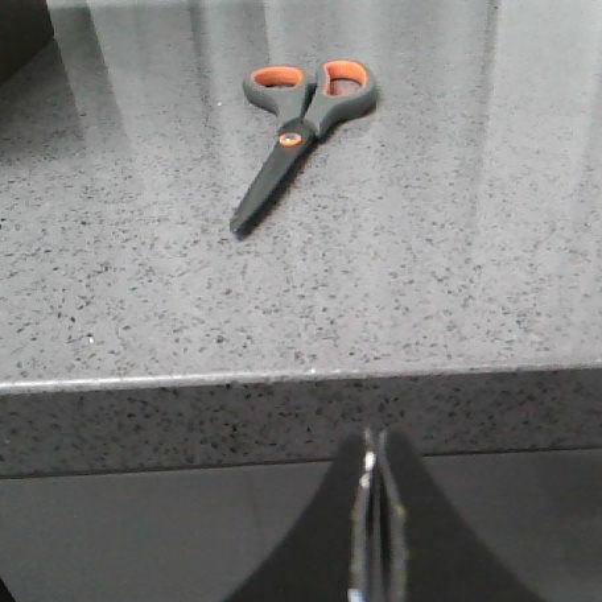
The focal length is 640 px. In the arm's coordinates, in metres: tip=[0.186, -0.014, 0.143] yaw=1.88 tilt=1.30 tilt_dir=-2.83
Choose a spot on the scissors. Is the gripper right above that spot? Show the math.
Scissors: at (306, 106)
Where the gripper would land: (385, 601)
Error right in the image: about -0.033 m
Error up in the image: about 0.276 m
Image right, in the arm's axes = (cos(yaw), sin(yaw)) = (cos(1.88), sin(1.88)) = (-0.304, 0.953)
Image up, in the arm's axes = (-sin(yaw), cos(yaw)) = (-0.953, -0.304)
Move = error right * image right + error up * image up = -0.033 * (-0.304, 0.953) + 0.276 * (-0.953, -0.304) = (-0.253, -0.115) m
Goal = tip + move = (0.186, -0.014) + (-0.253, -0.115) = (-0.067, -0.129) m
Distance to move = sqrt((-0.253)^2 + (-0.115)^2) = 0.278 m
Lined up (within 0.02 m)? 0.278 >= 0.02, so no
